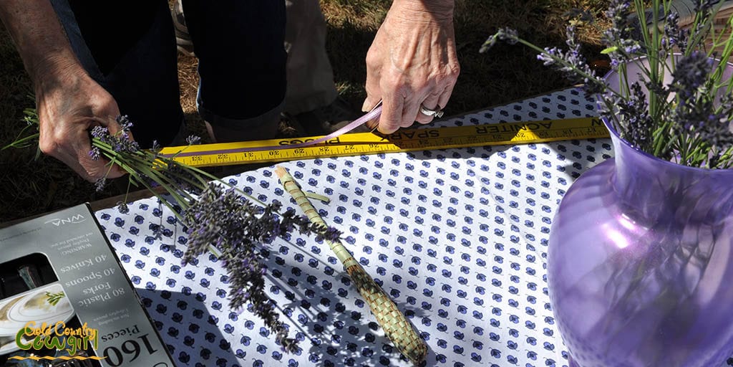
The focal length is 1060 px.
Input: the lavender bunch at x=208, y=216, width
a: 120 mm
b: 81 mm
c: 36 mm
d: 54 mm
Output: b
